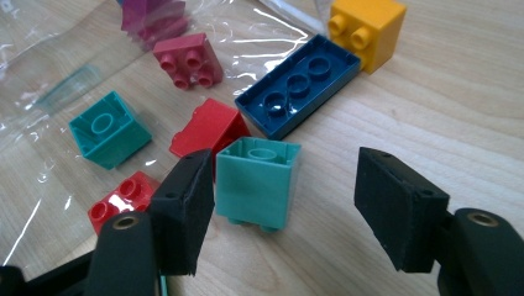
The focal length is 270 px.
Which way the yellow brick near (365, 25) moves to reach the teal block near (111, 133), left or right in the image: left.
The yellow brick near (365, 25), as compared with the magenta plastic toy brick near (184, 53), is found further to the right in the image.
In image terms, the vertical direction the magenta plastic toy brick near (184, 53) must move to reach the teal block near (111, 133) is down.
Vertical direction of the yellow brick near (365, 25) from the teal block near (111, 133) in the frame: up
